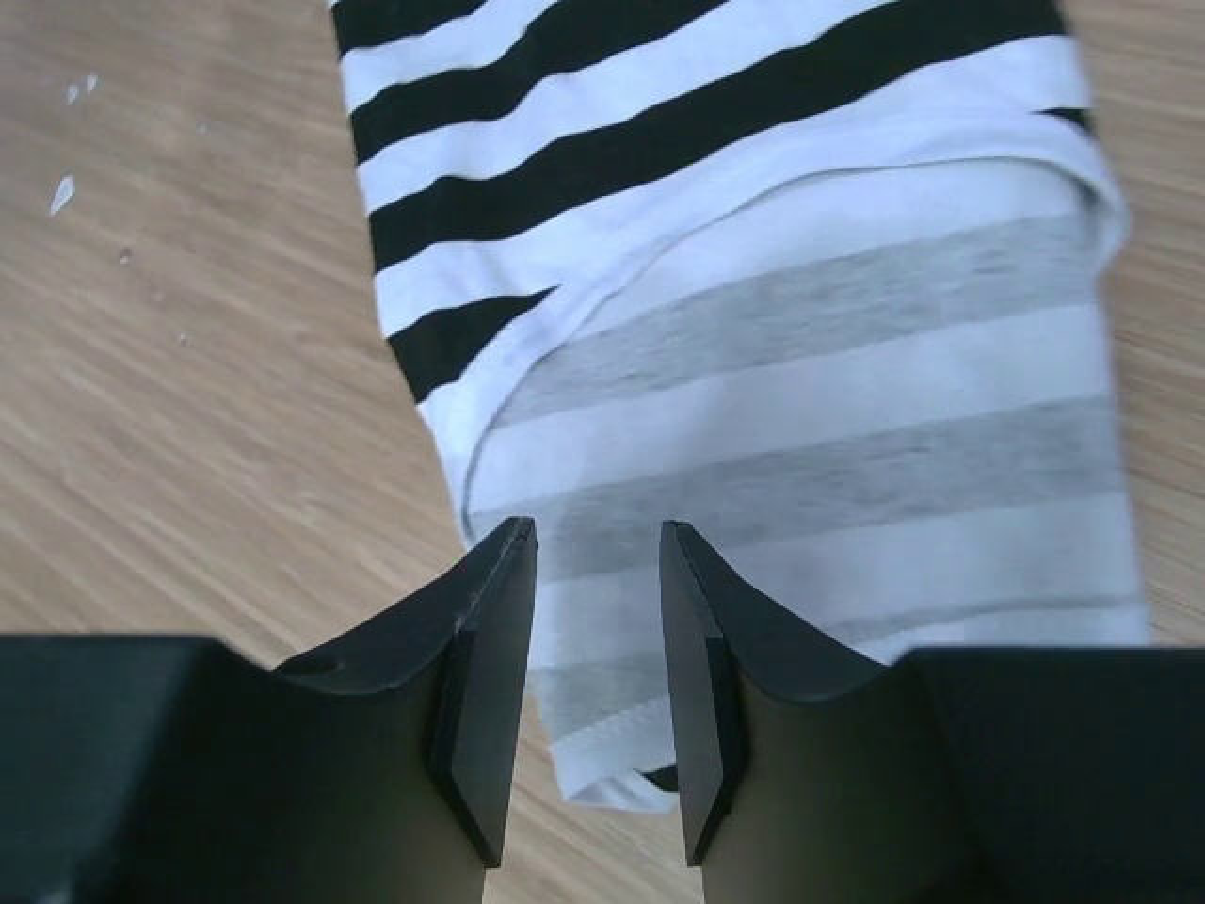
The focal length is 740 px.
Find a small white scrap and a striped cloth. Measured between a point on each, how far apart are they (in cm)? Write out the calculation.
Small white scrap: at (64, 193), depth ≈ 28.1 cm
Striped cloth: at (742, 268), depth ≈ 16.5 cm
Offset across the image ≈ 24.6 cm
Depth offset = 28.1 − 16.5 = 11.6 cm
Distance = √(offset across the image² + depth offset²) = √(24.6² + 11.6²) = 27.2 cm
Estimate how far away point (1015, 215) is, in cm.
15.2
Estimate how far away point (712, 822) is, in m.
0.08
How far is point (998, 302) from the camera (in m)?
0.15
